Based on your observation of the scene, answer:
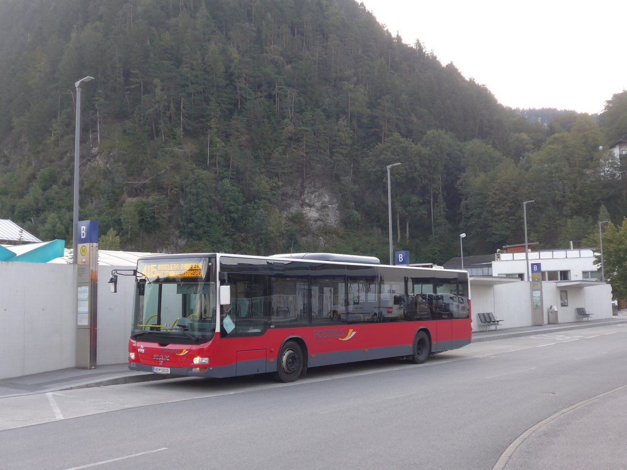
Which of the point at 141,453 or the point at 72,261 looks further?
the point at 72,261

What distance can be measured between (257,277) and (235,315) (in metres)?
1.08

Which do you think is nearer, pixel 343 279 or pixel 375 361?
pixel 343 279

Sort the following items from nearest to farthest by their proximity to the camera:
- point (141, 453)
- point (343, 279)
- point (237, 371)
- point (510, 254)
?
point (141, 453)
point (237, 371)
point (343, 279)
point (510, 254)

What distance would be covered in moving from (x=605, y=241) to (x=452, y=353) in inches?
1577

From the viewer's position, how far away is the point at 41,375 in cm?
1415

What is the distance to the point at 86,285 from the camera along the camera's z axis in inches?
595

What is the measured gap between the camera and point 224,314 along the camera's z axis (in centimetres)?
1206

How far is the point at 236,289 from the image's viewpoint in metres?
12.4

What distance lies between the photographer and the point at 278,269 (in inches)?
532

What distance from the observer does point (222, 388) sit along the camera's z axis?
1303 cm

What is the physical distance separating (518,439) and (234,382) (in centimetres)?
817

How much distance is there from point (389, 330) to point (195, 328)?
6524 mm

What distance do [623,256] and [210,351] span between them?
165ft

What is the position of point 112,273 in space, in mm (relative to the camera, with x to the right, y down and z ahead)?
(-4586, 877, 13133)

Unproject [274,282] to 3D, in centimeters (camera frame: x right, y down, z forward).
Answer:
(-91, 111, 1332)

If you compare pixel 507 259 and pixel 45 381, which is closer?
pixel 45 381

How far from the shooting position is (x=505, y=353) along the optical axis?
819 inches

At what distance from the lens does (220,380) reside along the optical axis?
14.4 metres

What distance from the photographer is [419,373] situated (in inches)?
607

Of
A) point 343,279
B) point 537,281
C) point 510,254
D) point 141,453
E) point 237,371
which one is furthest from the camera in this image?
point 510,254

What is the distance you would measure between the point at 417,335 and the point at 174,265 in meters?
8.51

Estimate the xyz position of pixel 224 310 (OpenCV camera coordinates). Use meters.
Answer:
(-1.86, 1.58, 12.07)
